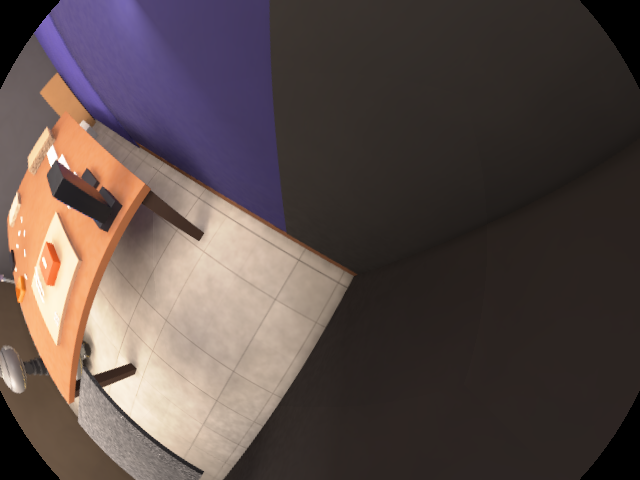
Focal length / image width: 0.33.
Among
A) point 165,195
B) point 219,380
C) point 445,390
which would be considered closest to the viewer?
point 445,390

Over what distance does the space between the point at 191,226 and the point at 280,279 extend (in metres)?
0.649

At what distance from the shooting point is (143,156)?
4.621ft

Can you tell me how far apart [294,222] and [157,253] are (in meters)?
1.101

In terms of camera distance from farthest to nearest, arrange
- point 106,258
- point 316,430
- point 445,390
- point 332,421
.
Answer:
point 106,258, point 316,430, point 332,421, point 445,390

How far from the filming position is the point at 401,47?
0.167m

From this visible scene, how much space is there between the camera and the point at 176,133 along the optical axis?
2.439 ft

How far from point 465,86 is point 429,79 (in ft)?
0.153

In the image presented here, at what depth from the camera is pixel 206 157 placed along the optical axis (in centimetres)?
83.5

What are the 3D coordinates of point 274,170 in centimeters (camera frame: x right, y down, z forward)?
(-14.5, -22.1, 64.3)

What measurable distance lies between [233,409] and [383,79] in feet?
5.636

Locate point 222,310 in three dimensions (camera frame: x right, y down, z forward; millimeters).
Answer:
(-620, 449, 1208)

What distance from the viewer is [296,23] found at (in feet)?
0.606

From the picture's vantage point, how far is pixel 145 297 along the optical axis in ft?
3.743

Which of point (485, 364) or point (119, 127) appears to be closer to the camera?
point (485, 364)

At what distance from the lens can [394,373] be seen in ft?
1.219

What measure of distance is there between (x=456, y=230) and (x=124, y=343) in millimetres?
2091

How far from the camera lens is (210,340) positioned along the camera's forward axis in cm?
114.5

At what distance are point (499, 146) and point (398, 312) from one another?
46.4 centimetres

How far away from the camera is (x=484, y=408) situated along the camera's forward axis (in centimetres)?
14.2

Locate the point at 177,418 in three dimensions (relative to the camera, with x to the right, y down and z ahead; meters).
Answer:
(-1.061, 1.330, 0.926)

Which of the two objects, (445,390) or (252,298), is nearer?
(445,390)
